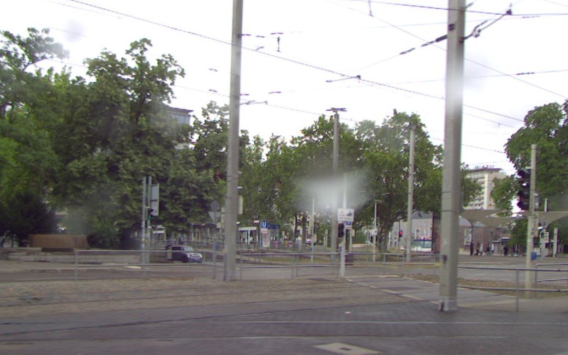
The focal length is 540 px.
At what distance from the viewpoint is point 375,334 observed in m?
8.49

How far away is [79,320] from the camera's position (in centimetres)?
865

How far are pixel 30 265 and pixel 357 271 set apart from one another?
13.2 m

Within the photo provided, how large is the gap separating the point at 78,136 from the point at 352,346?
30.6 meters

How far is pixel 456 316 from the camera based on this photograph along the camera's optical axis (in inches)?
418

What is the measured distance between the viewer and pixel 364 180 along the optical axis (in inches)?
2079

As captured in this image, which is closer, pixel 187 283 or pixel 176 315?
pixel 176 315

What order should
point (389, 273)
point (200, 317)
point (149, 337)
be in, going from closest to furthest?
point (149, 337)
point (200, 317)
point (389, 273)

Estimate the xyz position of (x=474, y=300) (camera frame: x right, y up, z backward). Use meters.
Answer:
(4.60, -2.89, -13.40)

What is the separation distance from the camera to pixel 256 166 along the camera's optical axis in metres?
67.7

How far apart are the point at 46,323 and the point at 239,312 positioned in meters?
3.65

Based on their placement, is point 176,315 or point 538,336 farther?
point 176,315

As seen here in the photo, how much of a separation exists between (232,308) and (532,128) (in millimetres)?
83977

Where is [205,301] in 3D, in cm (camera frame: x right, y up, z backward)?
(-179, -271, -1196)

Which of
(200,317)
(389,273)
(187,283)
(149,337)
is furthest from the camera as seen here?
(389,273)

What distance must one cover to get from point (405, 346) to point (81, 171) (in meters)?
28.7

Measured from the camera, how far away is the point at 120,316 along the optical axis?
929cm

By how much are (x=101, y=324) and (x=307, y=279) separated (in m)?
11.0

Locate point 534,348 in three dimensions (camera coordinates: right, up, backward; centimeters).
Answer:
(327, -216, -722)

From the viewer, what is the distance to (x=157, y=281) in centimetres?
1606

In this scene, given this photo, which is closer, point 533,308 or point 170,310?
point 170,310

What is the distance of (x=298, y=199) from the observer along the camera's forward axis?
56.7 metres

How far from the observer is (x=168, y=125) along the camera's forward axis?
3583 centimetres
